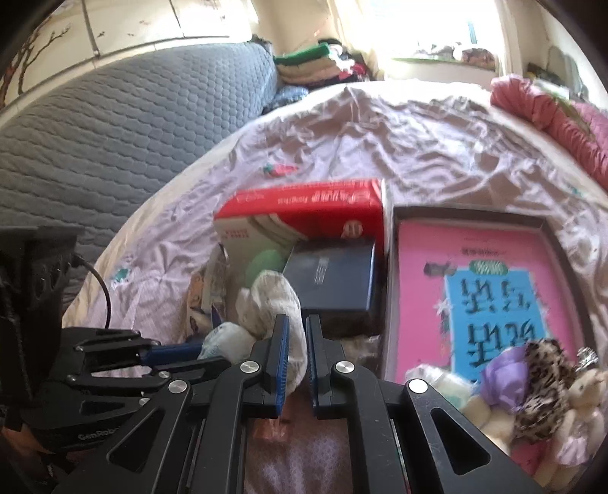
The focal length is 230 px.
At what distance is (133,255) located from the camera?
1.235ft

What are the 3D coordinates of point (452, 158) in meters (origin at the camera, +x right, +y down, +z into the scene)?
(0.289, -0.192, 0.346)

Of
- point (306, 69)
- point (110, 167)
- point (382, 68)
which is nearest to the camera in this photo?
point (110, 167)

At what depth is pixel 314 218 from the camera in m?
0.203

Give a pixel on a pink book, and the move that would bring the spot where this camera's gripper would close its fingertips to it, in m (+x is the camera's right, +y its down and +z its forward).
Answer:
[479, 300], offset (0.166, 0.001, 0.040)

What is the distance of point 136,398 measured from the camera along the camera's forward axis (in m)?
0.081

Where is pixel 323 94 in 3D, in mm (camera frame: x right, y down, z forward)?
(142, -998, 1154)

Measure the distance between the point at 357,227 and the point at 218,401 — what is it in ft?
0.546

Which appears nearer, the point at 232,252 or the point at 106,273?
the point at 232,252

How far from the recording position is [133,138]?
52.0cm

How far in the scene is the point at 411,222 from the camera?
0.245m

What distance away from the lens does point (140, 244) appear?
0.394 m

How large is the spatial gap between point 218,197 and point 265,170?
0.112 metres

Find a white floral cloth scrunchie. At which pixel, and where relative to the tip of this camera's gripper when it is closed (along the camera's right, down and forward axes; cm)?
(274, 300), offset (-1.7, -1.1, 1.7)

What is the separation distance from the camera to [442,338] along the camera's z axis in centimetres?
16.1

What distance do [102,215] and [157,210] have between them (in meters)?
0.183

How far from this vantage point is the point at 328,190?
22.0cm

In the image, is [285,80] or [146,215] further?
[285,80]

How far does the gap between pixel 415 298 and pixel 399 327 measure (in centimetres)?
3.3
